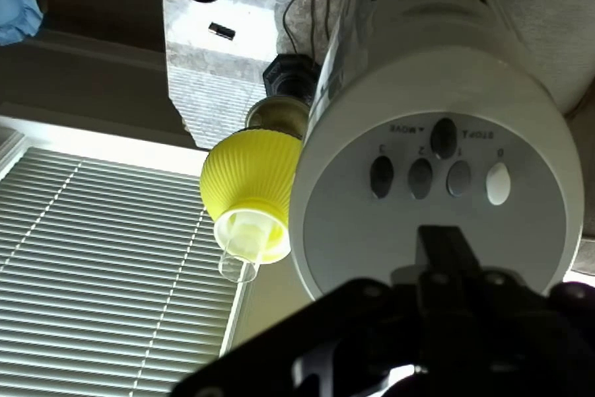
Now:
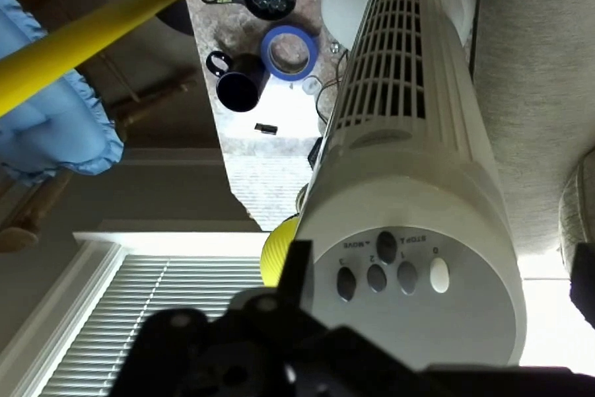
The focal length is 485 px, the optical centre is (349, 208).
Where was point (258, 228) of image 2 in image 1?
[193, 144]
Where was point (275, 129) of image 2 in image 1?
[232, 34]
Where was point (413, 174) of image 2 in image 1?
[495, 52]
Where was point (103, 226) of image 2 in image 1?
[3, 110]
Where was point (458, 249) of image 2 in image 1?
[527, 155]
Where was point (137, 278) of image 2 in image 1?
[40, 175]
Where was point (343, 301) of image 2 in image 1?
[373, 198]
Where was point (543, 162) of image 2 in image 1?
hidden
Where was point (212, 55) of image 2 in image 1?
out of view
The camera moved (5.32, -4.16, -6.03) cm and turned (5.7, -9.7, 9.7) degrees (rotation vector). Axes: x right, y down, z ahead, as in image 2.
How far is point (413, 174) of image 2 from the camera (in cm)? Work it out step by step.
In image 1: (495, 52)
Lens distortion: small
Corrected for the turn = (495, 52) rotated by (-5.7, 9.7, -9.7) degrees = (558, 66)
Disparity in x = 558 − 413 = 145 px
Pixels from centre = 558 − 349 = 209 px
Depth = (focal length × move right − pixels from centre × move ahead) ÷ disparity = (485 × 5.32 − 209 × (-6.03)) ÷ 145 = (2580.2 − (-1260.27)) ÷ 145 = 3840.47 ÷ 145 = 26.5 cm
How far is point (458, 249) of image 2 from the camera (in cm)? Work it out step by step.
In image 1: (527, 155)
Lens distortion: small
Corrected for the turn = (527, 155) rotated by (-5.7, 9.7, -9.7) degrees = (616, 163)
Disparity in x = 616 − 458 = 158 px
Pixels from centre = 616 − 349 = 267 px
Depth = (focal length × move right − pixels from centre × move ahead) ÷ disparity = (485 × 5.32 − 267 × (-6.03)) ÷ 158 = (2580.2 − (-1610.01)) ÷ 158 = 4190.21 ÷ 158 = 26.5 cm
